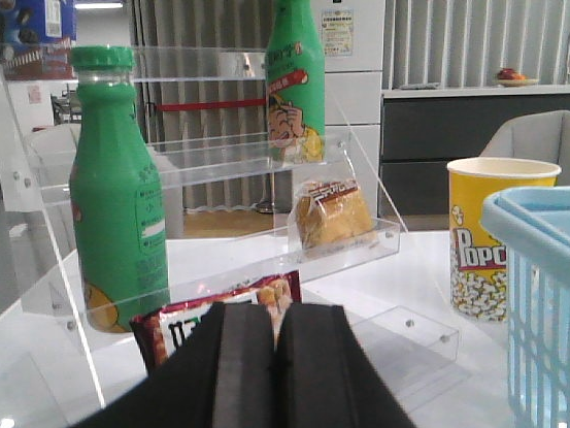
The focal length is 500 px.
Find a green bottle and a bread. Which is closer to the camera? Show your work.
Green bottle: at (115, 180), depth ≈ 35.6 cm
Bread: at (331, 208), depth ≈ 50.7 cm
Depths: 35.6 < 50.7
Closer to the camera: green bottle
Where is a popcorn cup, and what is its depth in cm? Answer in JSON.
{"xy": [477, 177], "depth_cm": 55.3}
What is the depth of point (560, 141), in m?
1.626
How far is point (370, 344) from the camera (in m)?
0.558
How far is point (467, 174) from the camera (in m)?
0.562
